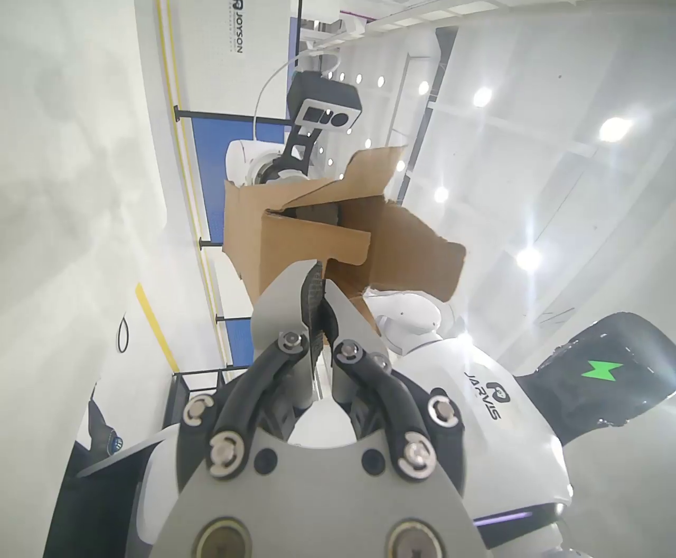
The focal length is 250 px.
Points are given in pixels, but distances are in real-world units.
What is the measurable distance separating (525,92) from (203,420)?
5.422 m

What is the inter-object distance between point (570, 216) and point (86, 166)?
16.875 feet

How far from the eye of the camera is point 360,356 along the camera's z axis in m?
0.087

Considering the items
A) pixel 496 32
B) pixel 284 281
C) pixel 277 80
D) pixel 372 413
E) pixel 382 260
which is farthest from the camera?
pixel 496 32

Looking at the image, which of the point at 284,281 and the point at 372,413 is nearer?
the point at 372,413

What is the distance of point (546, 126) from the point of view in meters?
3.385

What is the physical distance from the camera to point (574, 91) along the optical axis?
3020 millimetres

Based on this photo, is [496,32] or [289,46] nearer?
[289,46]

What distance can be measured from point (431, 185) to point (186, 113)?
4422mm

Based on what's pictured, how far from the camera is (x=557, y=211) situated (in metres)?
3.613

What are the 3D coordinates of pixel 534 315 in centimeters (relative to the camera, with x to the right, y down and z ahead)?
(348.2, 52.4, 401.7)

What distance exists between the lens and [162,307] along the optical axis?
199.7 cm

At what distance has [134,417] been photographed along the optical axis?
147.2cm

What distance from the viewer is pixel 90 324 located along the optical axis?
0.276 m

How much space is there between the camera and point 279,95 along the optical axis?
235.1cm

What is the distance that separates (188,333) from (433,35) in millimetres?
6351

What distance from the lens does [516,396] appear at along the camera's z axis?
13.70 inches

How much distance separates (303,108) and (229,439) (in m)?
0.254

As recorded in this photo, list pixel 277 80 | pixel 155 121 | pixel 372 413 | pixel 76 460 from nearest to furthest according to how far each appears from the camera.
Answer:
pixel 372 413, pixel 76 460, pixel 155 121, pixel 277 80

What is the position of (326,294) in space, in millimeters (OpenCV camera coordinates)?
(2, 5, 123)

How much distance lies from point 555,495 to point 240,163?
1.970ft

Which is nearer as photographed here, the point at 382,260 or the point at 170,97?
the point at 382,260

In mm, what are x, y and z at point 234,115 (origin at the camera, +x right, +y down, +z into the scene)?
(-854, -1624, 2385)
